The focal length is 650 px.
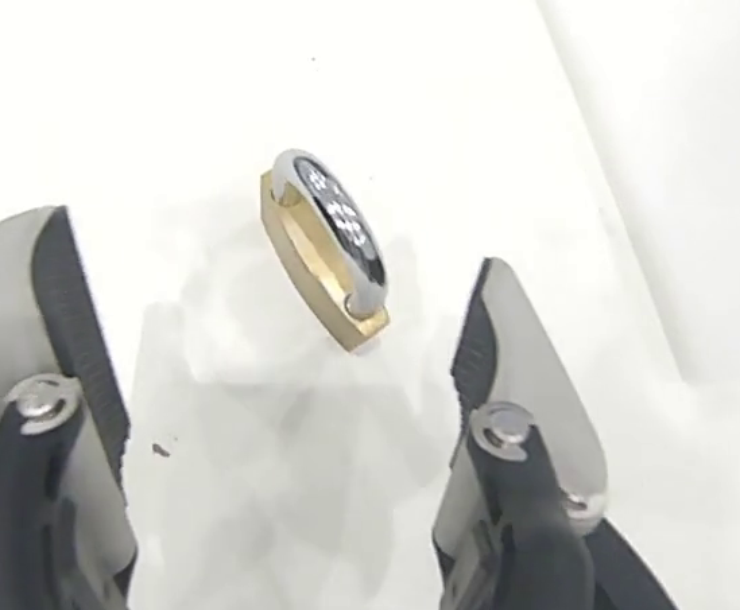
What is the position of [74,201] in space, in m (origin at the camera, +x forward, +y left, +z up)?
(0.169, 0.081, 0.029)

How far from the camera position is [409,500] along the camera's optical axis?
6.77 inches

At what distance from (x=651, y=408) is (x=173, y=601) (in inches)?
5.36

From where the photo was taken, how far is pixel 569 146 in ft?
0.629

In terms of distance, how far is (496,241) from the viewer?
0.605 feet

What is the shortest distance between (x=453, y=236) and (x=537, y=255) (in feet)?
0.079

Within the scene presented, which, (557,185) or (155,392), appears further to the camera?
(557,185)

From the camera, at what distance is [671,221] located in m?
0.193

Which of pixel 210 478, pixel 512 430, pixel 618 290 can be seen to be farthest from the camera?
pixel 618 290

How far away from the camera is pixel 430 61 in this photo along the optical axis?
7.45 inches

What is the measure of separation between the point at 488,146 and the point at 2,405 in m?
0.149

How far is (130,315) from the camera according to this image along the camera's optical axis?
167mm

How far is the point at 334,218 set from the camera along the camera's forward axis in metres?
0.116

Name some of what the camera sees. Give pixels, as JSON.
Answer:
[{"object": "brass padlock", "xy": [328, 247]}]

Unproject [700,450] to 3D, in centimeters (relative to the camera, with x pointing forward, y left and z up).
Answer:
(18.5, -8.9, -3.9)

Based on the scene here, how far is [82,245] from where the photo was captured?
0.550ft

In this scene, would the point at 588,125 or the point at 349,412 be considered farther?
the point at 588,125

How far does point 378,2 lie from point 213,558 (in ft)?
0.535
